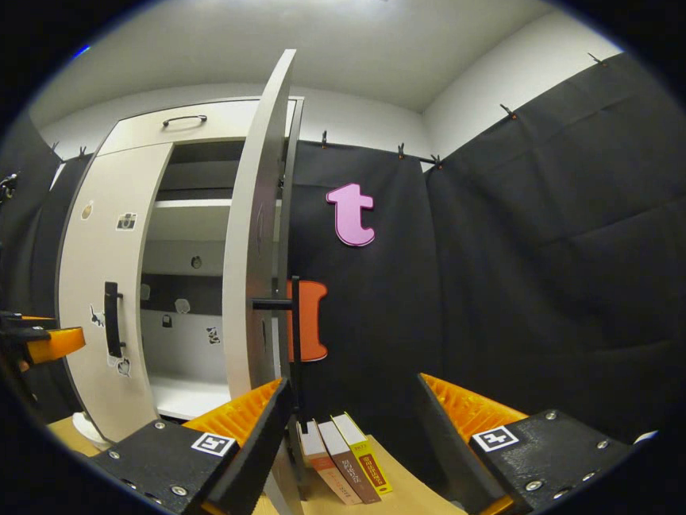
How big is the depth gap between the spot at pixel (x=344, y=211) and the spot at pixel (x=173, y=391)?
20.3 inches.
Now determine: the spot at pixel (x=132, y=260) or the spot at pixel (x=387, y=377), which is farther from the camera?
The spot at pixel (x=387, y=377).
Which is closer: the spot at pixel (x=321, y=164), the spot at pixel (x=487, y=118)?
The spot at pixel (x=321, y=164).
For the log: distance between the spot at pixel (x=321, y=164) and the spot at pixel (x=387, y=377)?
36.7 inches.
Estimate depth: the spot at pixel (x=221, y=175).
21.5 inches.
Next, the distance between the spot at pixel (x=487, y=118) and the spot at pixel (x=344, y=211).
44.2 inches.
How distant is the spot at pixel (x=132, y=260) from the spot at pixel (x=221, y=175)?
13.5 inches.
